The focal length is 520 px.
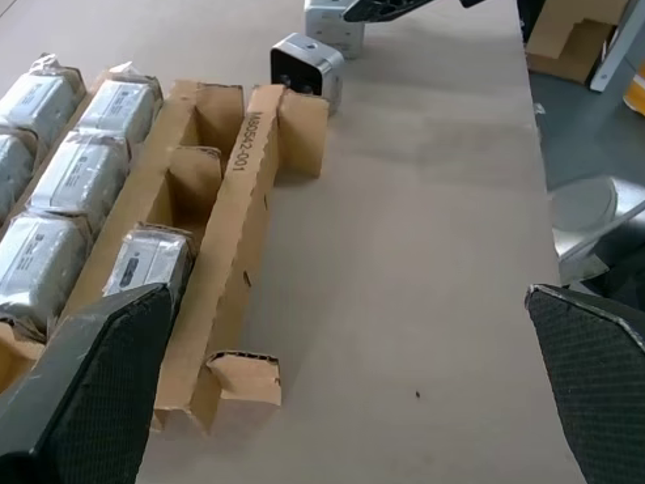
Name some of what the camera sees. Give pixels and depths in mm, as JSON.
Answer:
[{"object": "tray", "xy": [255, 166], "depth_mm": 237}]

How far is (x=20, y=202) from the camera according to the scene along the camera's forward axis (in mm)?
226

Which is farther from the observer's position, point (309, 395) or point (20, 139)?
point (20, 139)

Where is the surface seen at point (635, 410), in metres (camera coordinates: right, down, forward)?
(0.043, 0.023, 0.071)

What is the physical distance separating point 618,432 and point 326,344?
15.3 cm

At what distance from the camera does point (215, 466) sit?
185mm

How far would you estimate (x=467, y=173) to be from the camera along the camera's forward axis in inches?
11.57

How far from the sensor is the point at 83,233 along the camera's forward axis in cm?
20.6

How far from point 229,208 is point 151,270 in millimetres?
47

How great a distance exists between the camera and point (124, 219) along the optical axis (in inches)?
8.69

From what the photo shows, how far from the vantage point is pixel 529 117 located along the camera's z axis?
1.075 ft

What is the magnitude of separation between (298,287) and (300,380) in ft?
0.153

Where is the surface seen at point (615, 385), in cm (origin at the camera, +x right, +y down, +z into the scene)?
(4.3, 2.1, 7.6)

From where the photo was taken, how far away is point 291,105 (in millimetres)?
260

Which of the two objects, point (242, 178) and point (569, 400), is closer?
point (569, 400)

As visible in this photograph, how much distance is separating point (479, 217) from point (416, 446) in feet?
0.421

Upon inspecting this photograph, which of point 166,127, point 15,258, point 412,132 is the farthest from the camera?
point 412,132

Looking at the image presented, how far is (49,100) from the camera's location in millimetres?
250
